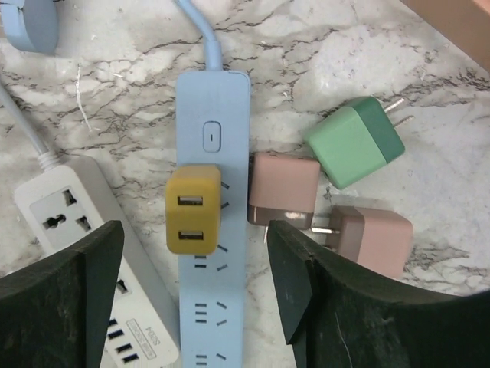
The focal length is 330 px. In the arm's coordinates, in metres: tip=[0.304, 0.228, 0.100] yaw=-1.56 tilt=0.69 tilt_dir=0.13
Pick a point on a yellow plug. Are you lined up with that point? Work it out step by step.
Yellow plug: at (193, 208)
Spot straight below the gripper: (199, 218)
Offset right in the picture ≈ -0.003 m
Offset up in the picture ≈ 0.005 m
Picture right, in the arm's axes = (cos(yaw), sin(yaw)) = (cos(-1.56), sin(-1.56)) = (0.011, -1.000)
Picture up, in the arm's axes = (-sin(yaw), cos(yaw)) = (1.000, 0.011)
Move = offset right × picture right + offset up × picture up = -0.003 × (0.011, -1.000) + 0.005 × (1.000, 0.011) = (0.005, 0.003) m
New position = tip + move = (0.304, 0.228) + (0.005, 0.003) = (0.309, 0.231) m
Length of the move = √(0.005² + 0.003²) = 0.006 m
Lined up (within 0.02 m)? 0.006 < 0.02, so yes
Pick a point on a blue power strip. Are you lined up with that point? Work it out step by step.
Blue power strip: at (213, 307)
Spot straight below the gripper: (199, 218)
Offset right in the picture ≈ 0.003 m
Offset up in the picture ≈ -0.077 m
Picture right, in the arm's axes = (cos(yaw), sin(yaw)) = (cos(-1.56), sin(-1.56)) = (0.011, -1.000)
Picture up, in the arm's axes = (-sin(yaw), cos(yaw)) = (1.000, 0.011)
Move = offset right × picture right + offset up × picture up = 0.003 × (0.011, -1.000) + (-0.077) × (1.000, 0.011) = (-0.077, -0.004) m
New position = tip + move = (0.304, 0.228) + (-0.077, -0.004) = (0.227, 0.224) m
Length of the move = √((-0.077)² + (-0.004)²) = 0.077 m
Lined up (within 0.02 m)? 0.077 ≥ 0.02, so no
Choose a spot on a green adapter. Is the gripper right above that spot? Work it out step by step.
Green adapter: at (353, 142)
Spot straight below the gripper: (199, 218)
Offset right in the picture ≈ 0.085 m
Offset up in the picture ≈ 0.035 m
Picture right, in the arm's axes = (cos(yaw), sin(yaw)) = (cos(-1.56), sin(-1.56)) = (0.011, -1.000)
Picture up, in the arm's axes = (-sin(yaw), cos(yaw)) = (1.000, 0.011)
Move = offset right × picture right + offset up × picture up = 0.085 × (0.011, -1.000) + 0.035 × (1.000, 0.011) = (0.036, -0.085) m
New position = tip + move = (0.304, 0.228) + (0.036, -0.085) = (0.340, 0.143) m
Length of the move = √(0.036² + (-0.085)²) = 0.092 m
Lined up (within 0.02 m)? 0.092 ≥ 0.02, so no
